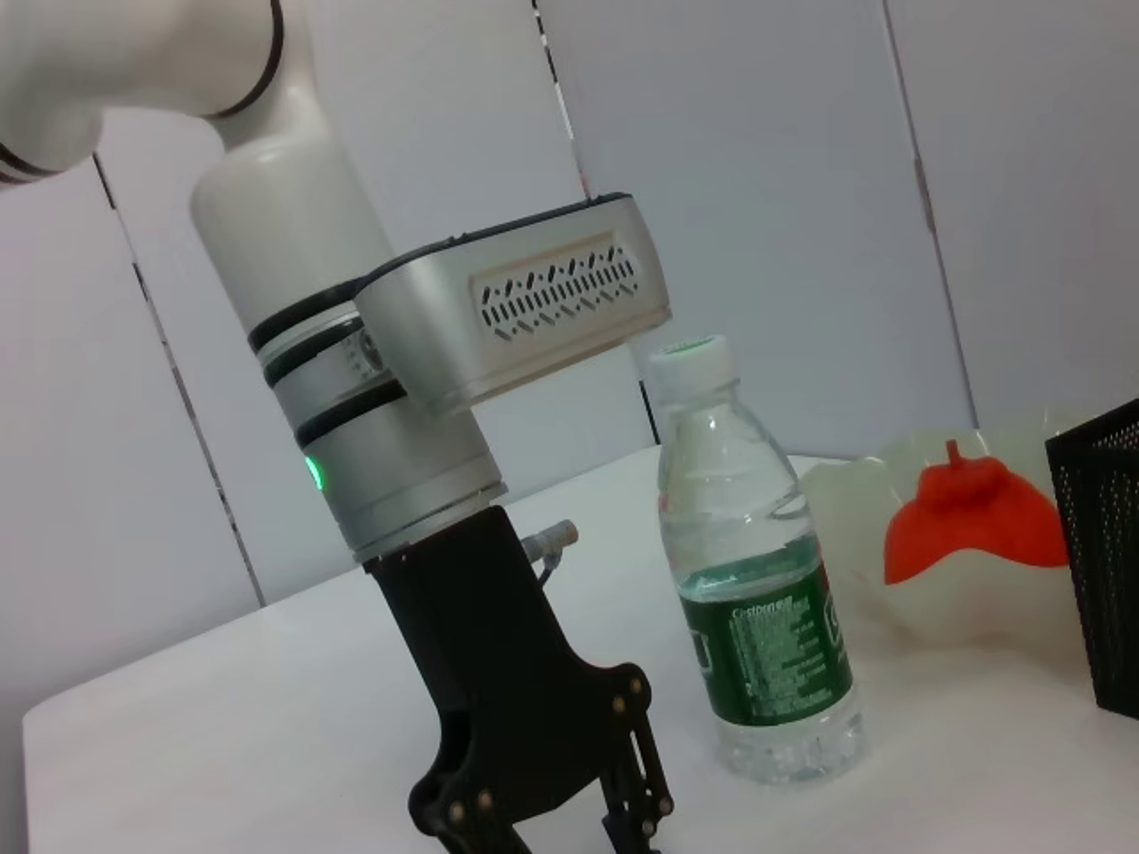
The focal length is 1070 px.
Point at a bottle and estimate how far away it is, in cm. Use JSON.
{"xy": [737, 532], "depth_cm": 41.7}
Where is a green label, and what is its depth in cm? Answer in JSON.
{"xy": [769, 650], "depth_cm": 42.3}
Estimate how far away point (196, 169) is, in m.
0.876
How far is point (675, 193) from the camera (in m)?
0.919
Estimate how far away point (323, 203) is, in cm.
34.5
